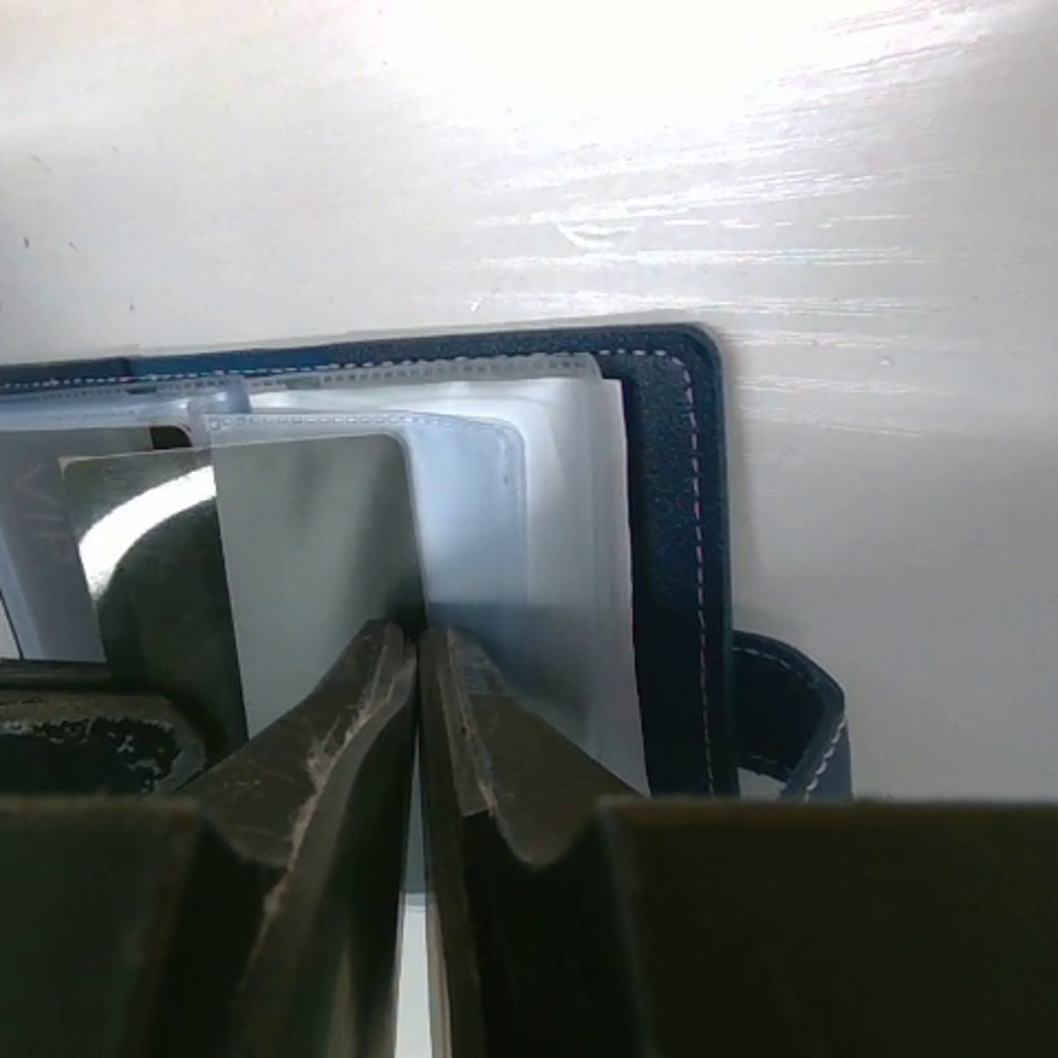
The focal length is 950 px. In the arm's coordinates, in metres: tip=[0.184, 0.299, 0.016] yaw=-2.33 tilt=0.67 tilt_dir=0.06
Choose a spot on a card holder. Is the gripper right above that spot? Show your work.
Card holder: pixel (737, 699)
Spot straight below the gripper: (419, 641)
Offset right in the image ≈ 0.047 m
Offset up in the image ≈ 0.003 m
Image right, in the arm's axes = (cos(yaw), sin(yaw)) = (cos(-2.33), sin(-2.33)) = (-0.688, -0.725)
Image up, in the arm's axes = (-sin(yaw), cos(yaw)) = (0.725, -0.688)
Move = offset right × image right + offset up × image up = 0.047 × (-0.688, -0.725) + 0.003 × (0.725, -0.688) = (-0.030, -0.036) m
Target = tip + move = (0.184, 0.299) + (-0.030, -0.036) = (0.154, 0.263) m
Length of the move = √((-0.030)² + (-0.036)²) = 0.047 m
Lined up (within 0.02 m)? 0.047 ≥ 0.02, so no
